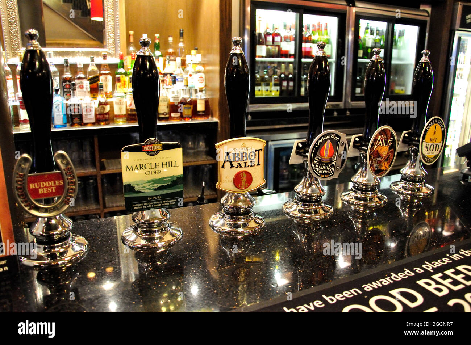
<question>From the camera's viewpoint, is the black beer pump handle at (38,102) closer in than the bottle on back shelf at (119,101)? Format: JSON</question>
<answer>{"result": true}</answer>
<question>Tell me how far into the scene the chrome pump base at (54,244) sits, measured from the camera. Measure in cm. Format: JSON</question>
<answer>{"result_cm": 111}</answer>
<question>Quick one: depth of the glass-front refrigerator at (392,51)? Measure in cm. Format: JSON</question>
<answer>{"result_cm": 423}</answer>
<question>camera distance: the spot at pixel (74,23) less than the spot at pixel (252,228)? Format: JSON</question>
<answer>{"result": false}</answer>
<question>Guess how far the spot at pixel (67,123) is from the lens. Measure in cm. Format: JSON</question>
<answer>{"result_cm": 291}</answer>
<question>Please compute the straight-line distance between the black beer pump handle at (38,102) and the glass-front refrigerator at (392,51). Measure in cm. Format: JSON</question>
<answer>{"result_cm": 366}</answer>
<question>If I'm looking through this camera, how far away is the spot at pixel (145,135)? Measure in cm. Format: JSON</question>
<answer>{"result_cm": 115}</answer>
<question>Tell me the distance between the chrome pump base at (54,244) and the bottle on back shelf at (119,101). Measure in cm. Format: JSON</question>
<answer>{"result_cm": 200}</answer>
